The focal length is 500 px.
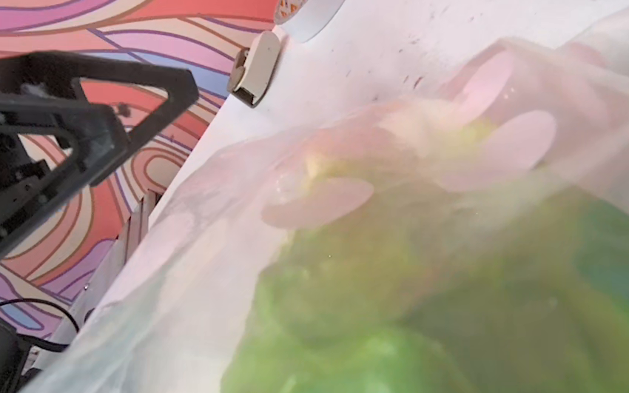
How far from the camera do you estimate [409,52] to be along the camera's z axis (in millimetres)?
294

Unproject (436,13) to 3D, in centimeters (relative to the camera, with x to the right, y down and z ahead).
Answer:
(7.3, -10.0, 28.8)

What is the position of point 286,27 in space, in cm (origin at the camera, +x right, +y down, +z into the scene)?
(-2.1, -13.9, 45.3)

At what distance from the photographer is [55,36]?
56.6 centimetres

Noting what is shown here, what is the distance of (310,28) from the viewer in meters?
0.436

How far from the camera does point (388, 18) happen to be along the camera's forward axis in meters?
0.338

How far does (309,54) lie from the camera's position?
43.1 centimetres

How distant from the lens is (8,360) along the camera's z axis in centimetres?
37.3

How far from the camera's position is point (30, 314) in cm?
68.8

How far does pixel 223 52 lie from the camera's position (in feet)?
2.001

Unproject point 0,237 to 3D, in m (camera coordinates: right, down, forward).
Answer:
(-0.104, 0.013, 0.182)

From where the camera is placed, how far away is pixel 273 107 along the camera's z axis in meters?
0.446
